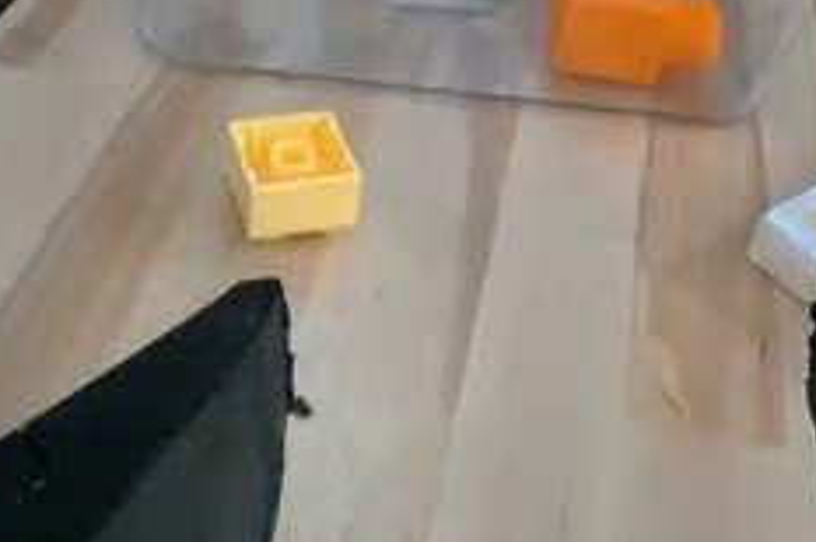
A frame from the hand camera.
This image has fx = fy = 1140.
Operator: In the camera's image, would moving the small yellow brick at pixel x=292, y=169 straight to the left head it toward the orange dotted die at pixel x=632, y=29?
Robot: no
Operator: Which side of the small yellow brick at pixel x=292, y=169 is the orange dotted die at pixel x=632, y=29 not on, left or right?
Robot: left
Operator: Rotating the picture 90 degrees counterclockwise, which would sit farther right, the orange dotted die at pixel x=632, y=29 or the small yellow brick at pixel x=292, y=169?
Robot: the small yellow brick
